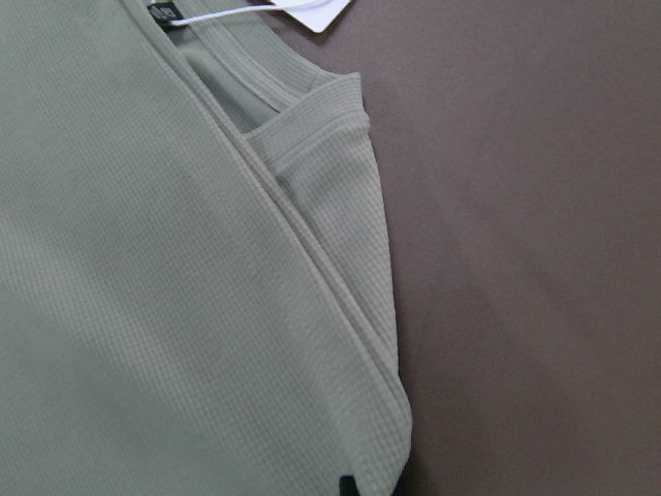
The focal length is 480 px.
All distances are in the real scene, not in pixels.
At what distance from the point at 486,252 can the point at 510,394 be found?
52mm

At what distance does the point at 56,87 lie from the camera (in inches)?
8.46

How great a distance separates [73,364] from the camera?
0.190m

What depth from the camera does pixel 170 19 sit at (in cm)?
21.3

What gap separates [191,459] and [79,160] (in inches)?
5.24

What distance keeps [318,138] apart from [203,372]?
10.0cm

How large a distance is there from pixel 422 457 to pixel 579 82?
0.154 metres

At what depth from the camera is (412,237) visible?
184 mm

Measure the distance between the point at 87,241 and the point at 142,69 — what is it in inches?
3.04

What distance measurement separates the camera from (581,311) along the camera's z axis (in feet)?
0.563

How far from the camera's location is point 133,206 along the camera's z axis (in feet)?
0.647

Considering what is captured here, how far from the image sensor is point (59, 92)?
0.703 ft

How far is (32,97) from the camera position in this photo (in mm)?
217

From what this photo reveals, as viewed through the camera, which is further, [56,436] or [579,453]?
[56,436]

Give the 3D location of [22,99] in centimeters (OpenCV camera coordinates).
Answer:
(-14.2, -6.7, 21.7)

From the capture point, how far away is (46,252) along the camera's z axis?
0.202 m

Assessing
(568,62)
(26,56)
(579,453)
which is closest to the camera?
(579,453)

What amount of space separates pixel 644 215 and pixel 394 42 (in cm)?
11.7

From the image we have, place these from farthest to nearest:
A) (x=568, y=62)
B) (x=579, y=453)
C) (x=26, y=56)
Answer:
(x=26, y=56) > (x=568, y=62) > (x=579, y=453)

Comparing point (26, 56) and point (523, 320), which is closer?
point (523, 320)

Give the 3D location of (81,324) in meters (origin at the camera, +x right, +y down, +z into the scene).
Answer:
(-0.099, 0.031, 0.189)

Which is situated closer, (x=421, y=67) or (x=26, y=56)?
(x=421, y=67)

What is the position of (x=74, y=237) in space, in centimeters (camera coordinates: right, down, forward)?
(-10.8, -0.4, 20.1)
